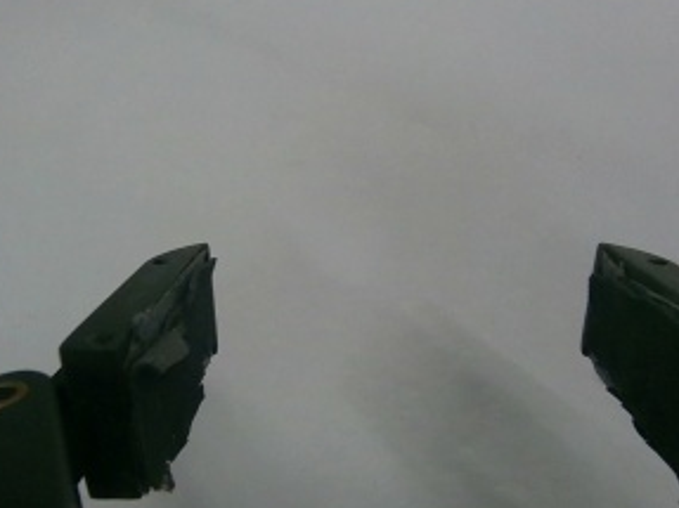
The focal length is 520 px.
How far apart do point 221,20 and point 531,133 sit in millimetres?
128

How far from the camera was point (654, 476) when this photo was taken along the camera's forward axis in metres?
0.119

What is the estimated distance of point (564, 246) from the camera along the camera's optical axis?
14.7cm

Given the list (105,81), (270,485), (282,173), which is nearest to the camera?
(270,485)

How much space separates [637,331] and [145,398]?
74mm

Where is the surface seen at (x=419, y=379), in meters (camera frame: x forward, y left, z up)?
(0.134, -0.021, -0.033)

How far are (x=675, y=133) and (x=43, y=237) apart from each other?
0.671ft

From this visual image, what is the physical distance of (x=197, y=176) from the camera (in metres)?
0.170

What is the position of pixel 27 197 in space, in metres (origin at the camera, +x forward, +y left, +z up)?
(0.172, 0.104, 0.019)

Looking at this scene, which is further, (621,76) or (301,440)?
(621,76)

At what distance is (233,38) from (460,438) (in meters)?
0.164

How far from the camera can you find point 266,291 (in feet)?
0.488

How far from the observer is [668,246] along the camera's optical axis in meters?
0.144

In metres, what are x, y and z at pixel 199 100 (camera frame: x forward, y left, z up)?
(0.185, 0.050, 0.055)

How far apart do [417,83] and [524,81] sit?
37 mm

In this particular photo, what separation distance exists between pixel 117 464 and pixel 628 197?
151 mm

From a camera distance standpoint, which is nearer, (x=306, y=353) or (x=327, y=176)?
(x=306, y=353)

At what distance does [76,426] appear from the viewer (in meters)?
0.067

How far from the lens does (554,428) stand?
0.411 ft

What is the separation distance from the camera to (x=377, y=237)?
0.504 feet

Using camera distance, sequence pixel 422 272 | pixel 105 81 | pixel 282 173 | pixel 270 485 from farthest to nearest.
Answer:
1. pixel 105 81
2. pixel 282 173
3. pixel 422 272
4. pixel 270 485

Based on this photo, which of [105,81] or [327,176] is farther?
[105,81]

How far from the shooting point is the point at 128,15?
0.690ft
